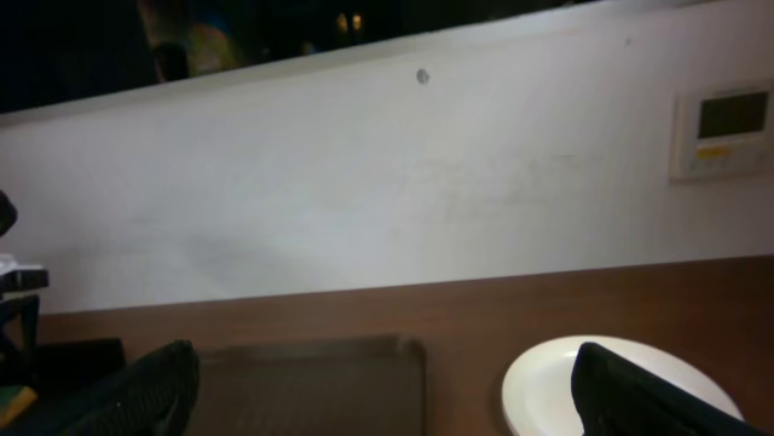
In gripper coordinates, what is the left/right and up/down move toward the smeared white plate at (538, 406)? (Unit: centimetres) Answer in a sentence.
The sideways and vertical offset from the gripper's axis to the smeared white plate at (538, 406) is 15.3 cm to the right and 26.2 cm down.

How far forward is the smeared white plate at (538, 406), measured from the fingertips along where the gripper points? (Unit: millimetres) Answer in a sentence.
To be level with the smeared white plate at (538, 406), the gripper must still advance 204 mm.

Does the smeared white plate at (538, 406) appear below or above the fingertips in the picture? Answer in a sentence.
In the picture, the smeared white plate at (538, 406) is below the fingertips.

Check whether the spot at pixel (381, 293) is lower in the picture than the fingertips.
No.

